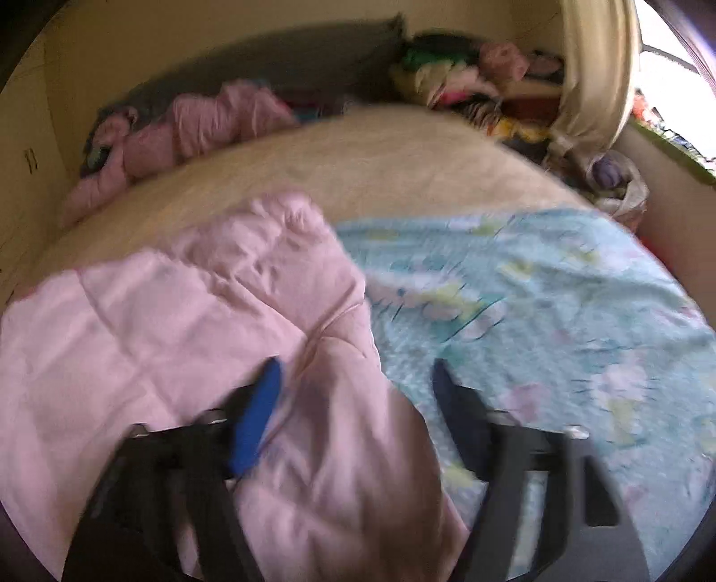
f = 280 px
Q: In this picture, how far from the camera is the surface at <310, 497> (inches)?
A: By my estimate, the surface at <310, 497> is 3.1 inches from the camera.
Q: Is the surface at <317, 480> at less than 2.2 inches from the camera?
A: no
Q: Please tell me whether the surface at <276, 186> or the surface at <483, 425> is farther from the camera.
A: In this photo, of the surface at <276, 186> and the surface at <483, 425>, the more distant one is the surface at <276, 186>.
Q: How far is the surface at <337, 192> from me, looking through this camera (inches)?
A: Looking through the camera, the surface at <337, 192> is about 15.2 inches away.
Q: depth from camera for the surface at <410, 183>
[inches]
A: From the viewpoint of this photo, the surface at <410, 183> is 15.2 inches away.
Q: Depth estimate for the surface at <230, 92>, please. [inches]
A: The range from the camera to the surface at <230, 92> is 29.1 inches.
